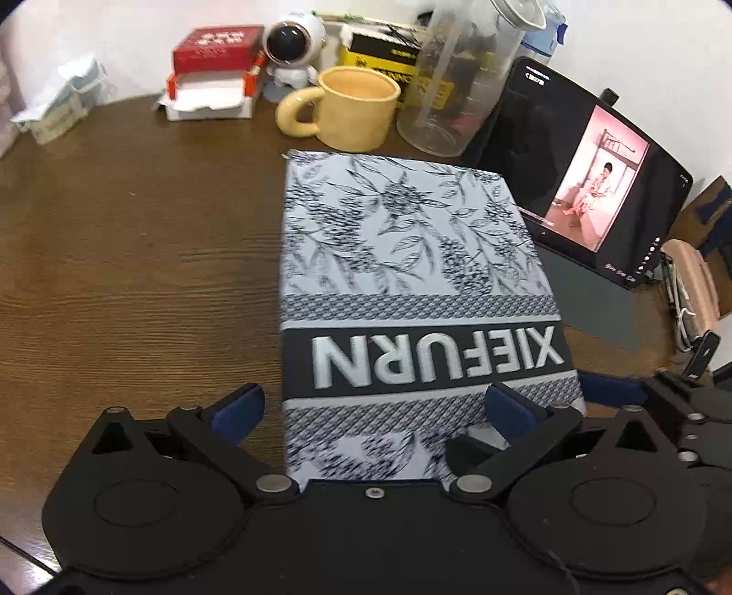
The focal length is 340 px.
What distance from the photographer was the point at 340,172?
0.188 metres

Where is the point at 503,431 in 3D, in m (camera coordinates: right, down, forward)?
(0.049, 0.048, 0.116)

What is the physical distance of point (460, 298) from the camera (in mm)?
162

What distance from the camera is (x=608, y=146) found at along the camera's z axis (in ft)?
0.983

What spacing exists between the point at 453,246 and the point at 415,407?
88 mm

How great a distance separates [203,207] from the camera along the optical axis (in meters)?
0.274

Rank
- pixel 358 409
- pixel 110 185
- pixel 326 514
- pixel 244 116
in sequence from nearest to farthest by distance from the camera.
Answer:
pixel 326 514 → pixel 358 409 → pixel 110 185 → pixel 244 116

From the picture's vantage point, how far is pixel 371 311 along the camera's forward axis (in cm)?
15.0

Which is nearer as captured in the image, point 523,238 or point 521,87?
point 523,238

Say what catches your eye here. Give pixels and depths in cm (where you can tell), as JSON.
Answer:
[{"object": "lit tablet", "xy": [572, 182], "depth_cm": 33.5}, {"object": "clear jar", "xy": [457, 83]}, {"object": "yellow mug", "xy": [354, 110], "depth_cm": 33.5}, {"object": "white box", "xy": [402, 256], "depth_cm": 16.7}, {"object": "brown wooden table", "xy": [137, 256], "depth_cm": 23.3}, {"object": "red box", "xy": [215, 51], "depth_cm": 28.3}]

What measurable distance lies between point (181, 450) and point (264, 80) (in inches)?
18.21

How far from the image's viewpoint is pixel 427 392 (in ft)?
0.454

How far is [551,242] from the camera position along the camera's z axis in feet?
1.219

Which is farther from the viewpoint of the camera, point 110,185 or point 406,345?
point 110,185

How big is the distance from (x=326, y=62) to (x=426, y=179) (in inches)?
13.49

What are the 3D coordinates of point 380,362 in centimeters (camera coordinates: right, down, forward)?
(0.4, 2.4, 14.1)

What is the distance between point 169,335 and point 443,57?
1.338ft

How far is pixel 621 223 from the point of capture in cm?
33.7
